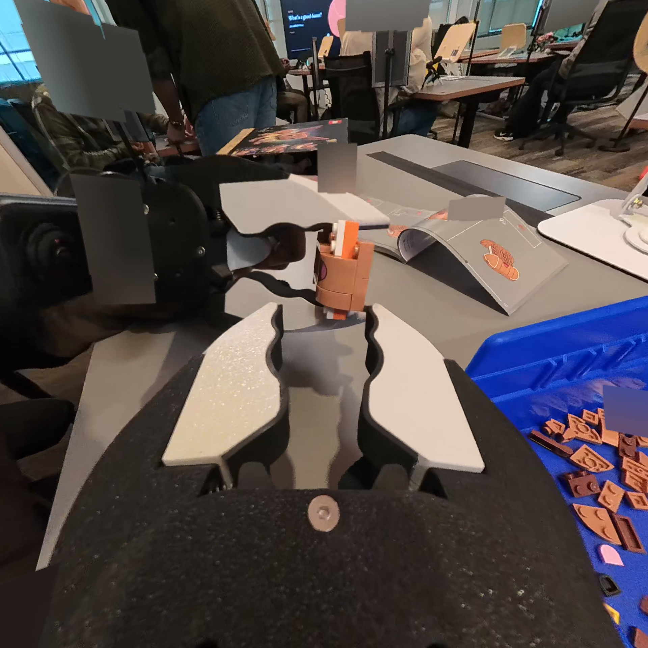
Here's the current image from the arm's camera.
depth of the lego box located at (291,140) Roughly 54.5 centimeters from the viewpoint.
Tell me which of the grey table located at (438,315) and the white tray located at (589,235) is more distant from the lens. I think the white tray.
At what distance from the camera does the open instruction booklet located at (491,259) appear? I'd say 28.9 centimeters.
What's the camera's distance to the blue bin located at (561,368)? The camera is 14.5 centimeters from the blue bin located at (561,368).
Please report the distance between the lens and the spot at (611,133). I'd say 308.0 centimeters.
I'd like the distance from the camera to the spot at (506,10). It's roughly 483.9 centimeters from the lens.
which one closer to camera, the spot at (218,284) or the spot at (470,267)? Going with the spot at (218,284).
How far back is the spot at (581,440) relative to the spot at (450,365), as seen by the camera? 9.1 centimeters, approximately.
